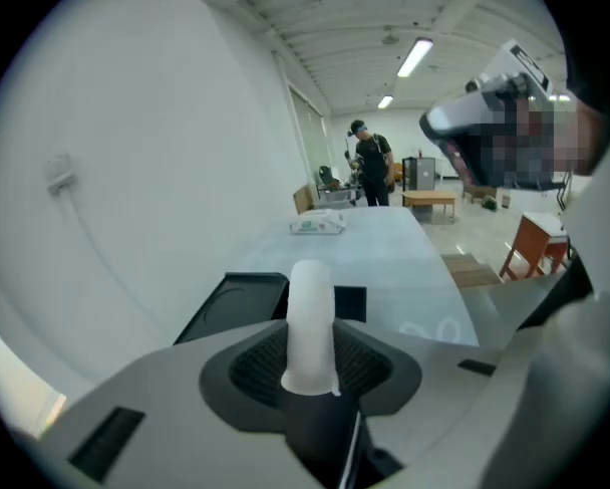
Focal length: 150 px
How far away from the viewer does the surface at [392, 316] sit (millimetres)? 209
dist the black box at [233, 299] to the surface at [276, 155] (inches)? 50.0
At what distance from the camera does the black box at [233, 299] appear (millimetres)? 232
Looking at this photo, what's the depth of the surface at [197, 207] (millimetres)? 526
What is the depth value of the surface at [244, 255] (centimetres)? 50.5
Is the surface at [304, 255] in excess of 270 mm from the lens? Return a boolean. true
